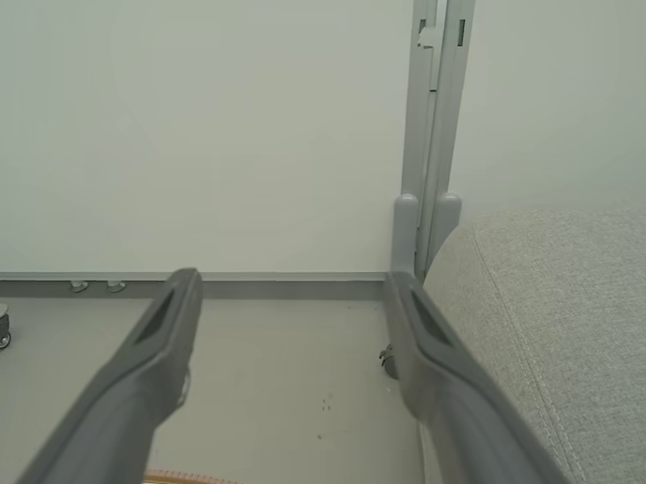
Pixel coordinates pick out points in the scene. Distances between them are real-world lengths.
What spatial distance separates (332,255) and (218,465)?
428 millimetres

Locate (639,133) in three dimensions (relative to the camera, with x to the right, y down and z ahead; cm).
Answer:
(48.6, -16.5, 75.7)

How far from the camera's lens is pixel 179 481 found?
0.43m

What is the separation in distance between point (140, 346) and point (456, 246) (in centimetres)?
47.8

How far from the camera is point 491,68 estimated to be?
2.362ft

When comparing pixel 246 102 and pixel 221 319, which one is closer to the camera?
pixel 246 102

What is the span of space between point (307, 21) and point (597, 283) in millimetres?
534

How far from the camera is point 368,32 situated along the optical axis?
702mm

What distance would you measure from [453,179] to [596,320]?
19.36 inches

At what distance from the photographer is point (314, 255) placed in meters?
0.88

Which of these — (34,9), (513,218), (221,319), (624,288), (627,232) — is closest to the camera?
(624,288)

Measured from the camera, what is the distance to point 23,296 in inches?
39.00

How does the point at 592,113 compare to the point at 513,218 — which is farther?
the point at 592,113

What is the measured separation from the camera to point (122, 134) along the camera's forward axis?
2.556ft

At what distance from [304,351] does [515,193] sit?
453 millimetres

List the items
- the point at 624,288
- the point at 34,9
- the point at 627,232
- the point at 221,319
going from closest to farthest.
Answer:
the point at 624,288, the point at 627,232, the point at 34,9, the point at 221,319

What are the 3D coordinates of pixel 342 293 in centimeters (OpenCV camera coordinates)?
(4.1, 10.9, 97.8)

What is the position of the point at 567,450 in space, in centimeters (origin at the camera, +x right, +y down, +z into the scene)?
(14.4, 12.3, 27.2)

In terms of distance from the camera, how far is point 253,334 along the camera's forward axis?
34.54 inches

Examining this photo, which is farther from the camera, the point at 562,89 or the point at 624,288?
the point at 562,89

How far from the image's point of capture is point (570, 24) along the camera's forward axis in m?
0.69

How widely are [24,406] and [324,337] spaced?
544 millimetres

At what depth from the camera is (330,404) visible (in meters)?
0.73
